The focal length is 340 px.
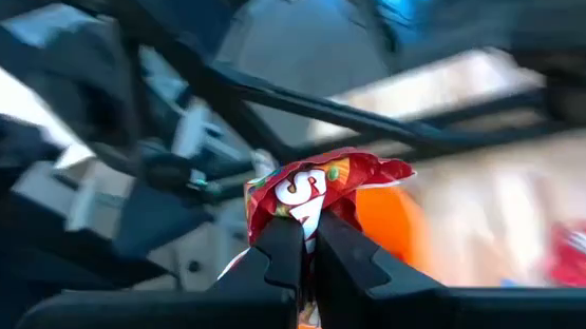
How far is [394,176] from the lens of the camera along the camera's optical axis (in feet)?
0.350

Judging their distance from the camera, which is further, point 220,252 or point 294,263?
point 220,252

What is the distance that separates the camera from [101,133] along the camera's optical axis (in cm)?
123.7

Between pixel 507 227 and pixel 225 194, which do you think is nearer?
pixel 507 227

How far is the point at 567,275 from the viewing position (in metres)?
0.315

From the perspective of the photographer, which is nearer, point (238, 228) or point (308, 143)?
point (308, 143)

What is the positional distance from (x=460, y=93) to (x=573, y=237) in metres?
0.241

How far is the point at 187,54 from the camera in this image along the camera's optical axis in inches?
14.79

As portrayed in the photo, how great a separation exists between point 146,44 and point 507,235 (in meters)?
0.434

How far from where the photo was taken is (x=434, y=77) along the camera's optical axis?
543mm

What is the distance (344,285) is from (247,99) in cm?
37.3

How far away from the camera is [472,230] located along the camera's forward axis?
0.385 meters

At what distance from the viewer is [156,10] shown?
34.5cm

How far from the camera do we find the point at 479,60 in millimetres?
513

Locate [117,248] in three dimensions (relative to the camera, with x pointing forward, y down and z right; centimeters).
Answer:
(137.1, 34.3, -71.7)

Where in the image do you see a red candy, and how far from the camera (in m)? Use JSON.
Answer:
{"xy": [315, 190], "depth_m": 0.097}

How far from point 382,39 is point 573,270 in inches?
55.58

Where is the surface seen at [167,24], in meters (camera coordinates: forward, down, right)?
(0.354, -0.147, -0.132)
